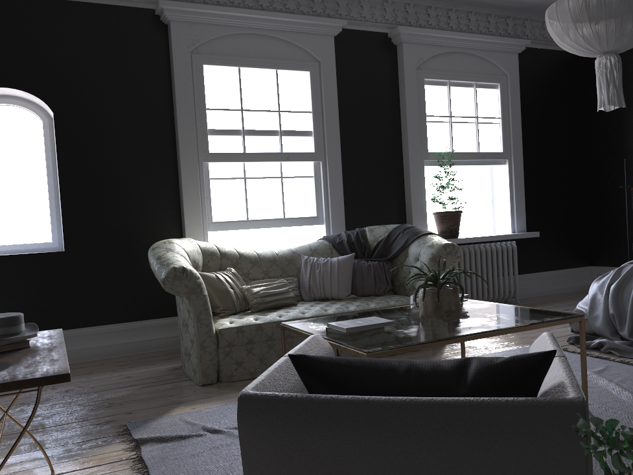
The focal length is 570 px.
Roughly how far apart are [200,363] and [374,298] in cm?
186

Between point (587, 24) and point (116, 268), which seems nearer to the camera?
point (587, 24)

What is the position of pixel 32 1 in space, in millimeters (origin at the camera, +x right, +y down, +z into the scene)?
(-2641, -2194, 5399)

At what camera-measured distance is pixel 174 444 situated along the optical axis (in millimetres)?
3166

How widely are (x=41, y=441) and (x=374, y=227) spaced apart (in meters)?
3.76

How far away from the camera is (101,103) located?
5.64 m

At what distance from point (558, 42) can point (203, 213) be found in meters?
3.60

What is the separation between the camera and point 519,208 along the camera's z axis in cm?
775

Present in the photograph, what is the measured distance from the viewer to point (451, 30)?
7.45m

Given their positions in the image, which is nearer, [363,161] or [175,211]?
[175,211]

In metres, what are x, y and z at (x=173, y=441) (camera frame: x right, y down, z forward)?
(-0.80, 1.15, 3.20)

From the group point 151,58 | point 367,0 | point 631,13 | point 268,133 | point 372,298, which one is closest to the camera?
point 631,13

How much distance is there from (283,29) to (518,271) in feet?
14.7

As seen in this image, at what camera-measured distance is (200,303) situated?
172 inches

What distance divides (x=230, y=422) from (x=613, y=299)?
343 cm

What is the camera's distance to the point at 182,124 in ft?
19.2

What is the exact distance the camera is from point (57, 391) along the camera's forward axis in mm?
4491

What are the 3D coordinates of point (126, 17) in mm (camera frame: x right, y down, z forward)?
(-1889, -2178, 5752)

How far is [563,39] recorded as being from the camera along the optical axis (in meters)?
4.05

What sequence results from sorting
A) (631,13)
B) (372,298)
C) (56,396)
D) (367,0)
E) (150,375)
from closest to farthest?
(631,13) → (56,396) → (150,375) → (372,298) → (367,0)

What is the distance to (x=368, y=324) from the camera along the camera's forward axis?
310 cm

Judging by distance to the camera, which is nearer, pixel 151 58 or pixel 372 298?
pixel 372 298

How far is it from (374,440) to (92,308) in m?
5.00
